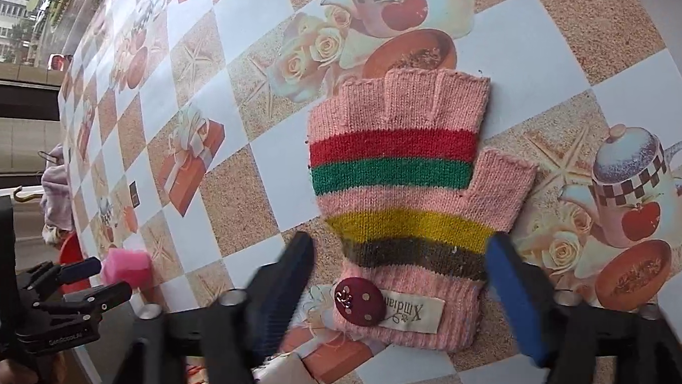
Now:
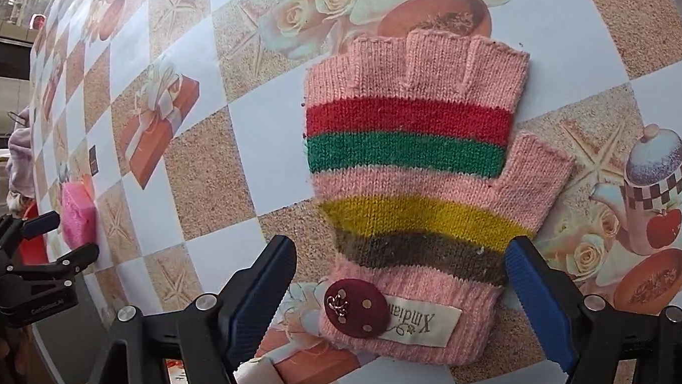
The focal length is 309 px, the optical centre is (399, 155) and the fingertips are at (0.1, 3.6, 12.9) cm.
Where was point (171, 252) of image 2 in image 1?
[211, 268]
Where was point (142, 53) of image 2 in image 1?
[170, 101]
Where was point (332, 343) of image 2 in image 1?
[346, 334]
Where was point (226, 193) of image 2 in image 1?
[254, 215]
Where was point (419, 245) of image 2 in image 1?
[407, 248]
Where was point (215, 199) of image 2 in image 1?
[246, 221]
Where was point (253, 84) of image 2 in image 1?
[268, 125]
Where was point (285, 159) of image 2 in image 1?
[298, 185]
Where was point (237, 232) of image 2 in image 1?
[265, 247]
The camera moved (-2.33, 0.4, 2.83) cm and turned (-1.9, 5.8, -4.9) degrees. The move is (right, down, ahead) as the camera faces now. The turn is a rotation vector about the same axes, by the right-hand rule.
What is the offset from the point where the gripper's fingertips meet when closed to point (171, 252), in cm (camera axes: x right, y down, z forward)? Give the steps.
In image 1: (211, 268)
Lens distortion: too large to triangulate
Depth by eye ≈ 15.8 cm
Right of the camera ≈ -15.3 cm
Down from the camera ≈ 6.5 cm
Offset = (right, down, depth) - fingertips = (-15.3, 6.5, 15.8) - (0.1, 3.6, 12.9) = (-15.4, 2.9, 2.9) cm
Would closing now pinch that exact spot? no
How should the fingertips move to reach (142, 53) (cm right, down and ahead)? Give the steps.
In image 1: (170, 101)
Lens distortion: too large to triangulate
Depth by eye ≈ 16.1 cm
Right of the camera ≈ -19.2 cm
Down from the camera ≈ -7.6 cm
Offset = (right, down, depth) - fingertips = (-19.2, -7.6, 16.1) - (0.1, 3.6, 12.9) = (-19.3, -11.2, 3.2) cm
Would closing now pinch that exact spot? no
